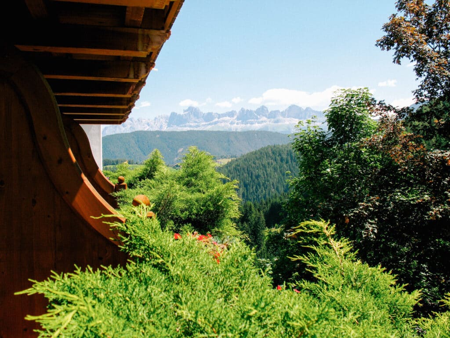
* **the curved wooden railing seen at (58, 146)/pixel (104, 71) closer to camera:** The curved wooden railing seen at (58, 146).
* **measured depth of pixel (133, 247):** 243 cm.
* **pixel (43, 123) distance to camera:** 252 cm.
* **pixel (68, 41) depth value:** 266 cm.
